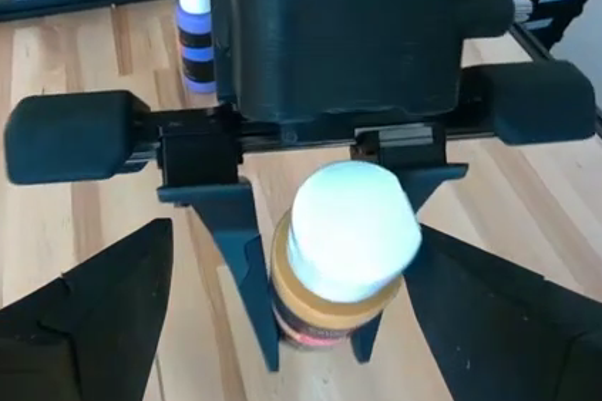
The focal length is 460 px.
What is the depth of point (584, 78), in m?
0.145
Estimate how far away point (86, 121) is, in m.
0.133
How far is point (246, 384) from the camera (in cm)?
25.7
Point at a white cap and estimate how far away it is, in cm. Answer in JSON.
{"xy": [353, 226], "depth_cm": 9.4}
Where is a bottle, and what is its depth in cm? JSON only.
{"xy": [192, 10], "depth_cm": 31.7}
